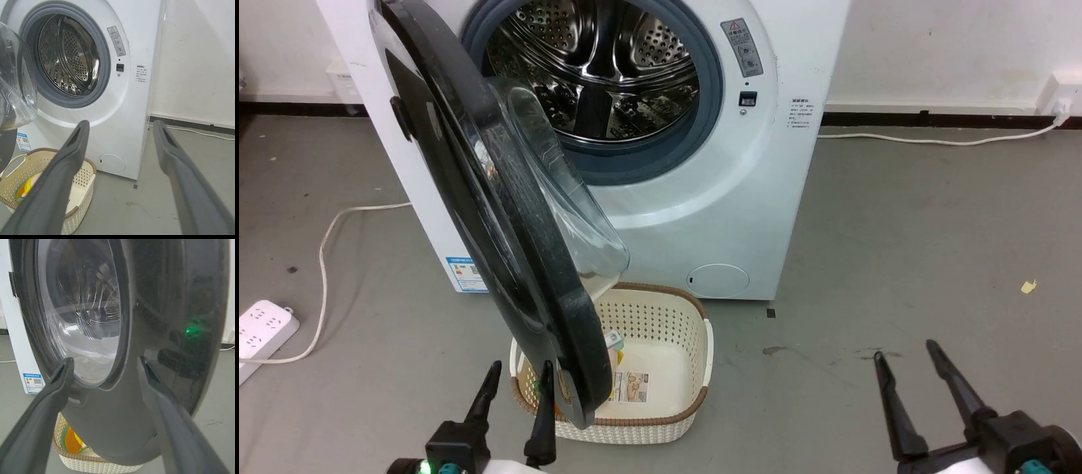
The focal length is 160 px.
Pixel (153, 466) — depth? Tell me briefly.
Answer:
515 millimeters.
I want to know how far pixel (217, 398) is from the camera. Answer in a sentence.
Answer:
It's 800 millimeters away.
distance pixel (216, 434) and pixel (217, 398)
Tell me briefly.
Answer:
212 millimeters or so.
